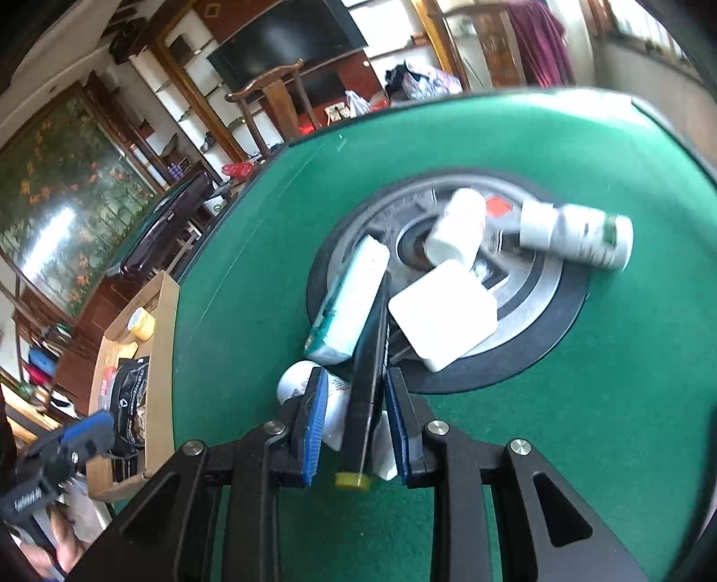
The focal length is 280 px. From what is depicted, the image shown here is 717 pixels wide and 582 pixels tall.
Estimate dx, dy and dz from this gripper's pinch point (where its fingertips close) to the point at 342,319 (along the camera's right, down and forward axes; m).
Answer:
(-0.009, -0.028, 0.018)

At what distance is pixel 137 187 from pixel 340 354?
352.7 cm

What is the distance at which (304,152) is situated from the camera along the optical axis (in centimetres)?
51.4

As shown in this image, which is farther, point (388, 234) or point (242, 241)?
point (242, 241)

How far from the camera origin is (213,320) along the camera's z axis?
286mm

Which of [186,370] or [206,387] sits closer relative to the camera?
[206,387]

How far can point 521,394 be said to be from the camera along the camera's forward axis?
0.397 feet

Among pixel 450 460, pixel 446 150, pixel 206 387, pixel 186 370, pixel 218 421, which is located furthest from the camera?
pixel 446 150

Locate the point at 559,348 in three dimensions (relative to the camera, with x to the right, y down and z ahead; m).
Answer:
(0.114, 0.025, 0.123)

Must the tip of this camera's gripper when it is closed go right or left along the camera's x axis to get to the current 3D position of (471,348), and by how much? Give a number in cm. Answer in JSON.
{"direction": "right", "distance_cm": 6.5}

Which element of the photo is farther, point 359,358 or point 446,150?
point 446,150

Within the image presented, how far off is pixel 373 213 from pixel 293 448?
24.1 cm

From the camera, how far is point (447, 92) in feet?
4.196

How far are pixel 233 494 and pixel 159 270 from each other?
6.780 ft

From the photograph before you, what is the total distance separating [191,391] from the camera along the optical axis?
0.234 metres

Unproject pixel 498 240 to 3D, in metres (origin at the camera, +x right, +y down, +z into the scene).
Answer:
(0.106, -0.047, 0.183)

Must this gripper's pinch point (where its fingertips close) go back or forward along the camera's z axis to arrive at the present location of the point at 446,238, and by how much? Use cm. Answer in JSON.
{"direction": "forward", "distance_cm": 3.3}

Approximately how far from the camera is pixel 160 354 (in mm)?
247

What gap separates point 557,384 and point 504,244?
10.9 cm

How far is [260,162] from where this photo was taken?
2275 millimetres

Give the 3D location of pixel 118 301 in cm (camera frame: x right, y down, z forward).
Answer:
(-240.4, -2.0, 202.1)

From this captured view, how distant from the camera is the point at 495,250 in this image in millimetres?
179

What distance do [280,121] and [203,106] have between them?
2.030 m

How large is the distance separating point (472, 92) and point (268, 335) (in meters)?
0.555

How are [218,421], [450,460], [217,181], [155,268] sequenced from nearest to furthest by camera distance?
1. [450,460]
2. [218,421]
3. [155,268]
4. [217,181]

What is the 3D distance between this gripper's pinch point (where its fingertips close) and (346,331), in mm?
28

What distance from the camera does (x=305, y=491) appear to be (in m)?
0.138
